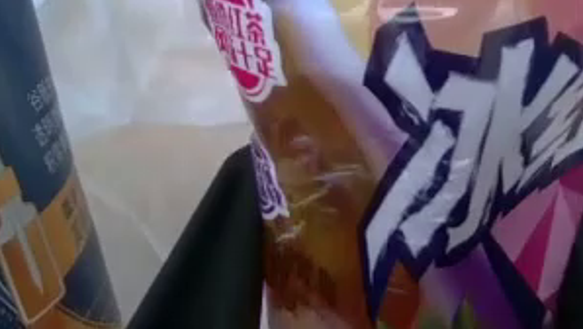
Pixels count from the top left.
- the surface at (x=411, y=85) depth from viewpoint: 6.8 cm
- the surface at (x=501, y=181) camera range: 7.6 cm
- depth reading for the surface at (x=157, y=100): 23.5 cm
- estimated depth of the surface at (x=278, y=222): 9.3 cm
